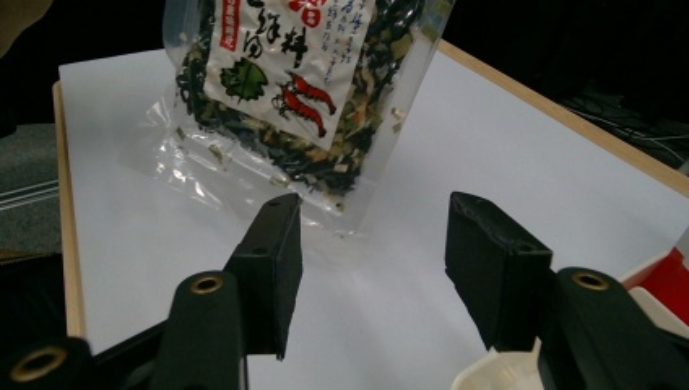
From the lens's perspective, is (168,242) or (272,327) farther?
(168,242)

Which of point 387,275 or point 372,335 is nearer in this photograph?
point 372,335

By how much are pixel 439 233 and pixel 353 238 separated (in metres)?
0.073

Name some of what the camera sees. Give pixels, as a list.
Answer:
- bag [285, 80]

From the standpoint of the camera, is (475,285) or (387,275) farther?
(387,275)

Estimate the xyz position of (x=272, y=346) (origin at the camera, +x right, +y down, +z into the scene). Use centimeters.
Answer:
(-1.5, 3.2, 7.3)

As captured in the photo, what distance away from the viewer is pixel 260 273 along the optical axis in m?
0.071

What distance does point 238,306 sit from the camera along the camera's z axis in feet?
0.203

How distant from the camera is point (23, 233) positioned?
1.029m

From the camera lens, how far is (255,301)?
2.82 inches

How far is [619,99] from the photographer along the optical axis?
1839 millimetres

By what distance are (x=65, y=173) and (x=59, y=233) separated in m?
0.925

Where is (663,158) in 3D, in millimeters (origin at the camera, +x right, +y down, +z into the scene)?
(1359, -155, 1490)

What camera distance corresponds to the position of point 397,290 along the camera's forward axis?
25.6 cm

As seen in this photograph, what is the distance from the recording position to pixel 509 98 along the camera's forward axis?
1.504 ft

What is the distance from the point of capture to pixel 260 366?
21.4 centimetres

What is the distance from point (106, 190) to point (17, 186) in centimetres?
120.3
